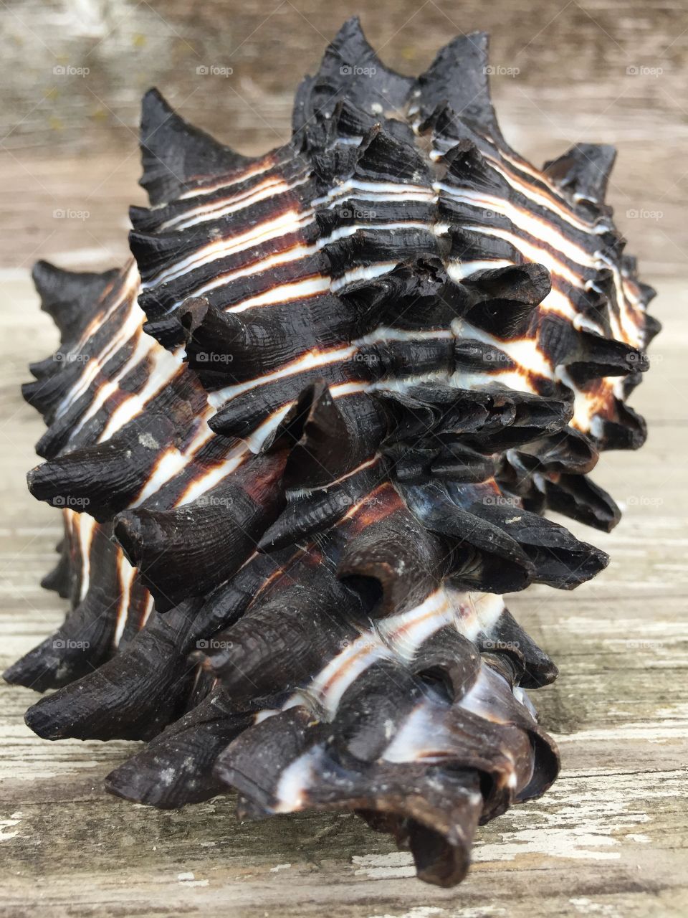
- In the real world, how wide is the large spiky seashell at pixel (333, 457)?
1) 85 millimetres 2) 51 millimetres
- 1
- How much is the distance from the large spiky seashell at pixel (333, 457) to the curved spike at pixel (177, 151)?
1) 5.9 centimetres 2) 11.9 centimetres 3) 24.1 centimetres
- 1
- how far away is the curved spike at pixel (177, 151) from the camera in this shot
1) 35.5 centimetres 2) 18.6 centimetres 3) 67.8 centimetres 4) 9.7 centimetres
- 2
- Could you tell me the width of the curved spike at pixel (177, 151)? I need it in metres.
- 0.011 metres.
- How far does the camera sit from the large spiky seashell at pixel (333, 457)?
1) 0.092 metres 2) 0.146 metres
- 2
